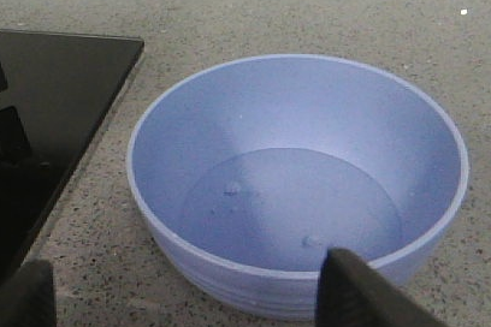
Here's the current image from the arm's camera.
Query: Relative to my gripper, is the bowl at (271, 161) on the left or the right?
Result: I'd say right.
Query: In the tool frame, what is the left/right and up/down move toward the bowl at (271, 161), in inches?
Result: Move the gripper 2.0 in right and 2.4 in down.
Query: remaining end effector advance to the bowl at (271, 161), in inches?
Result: I'd say 8.3 in.
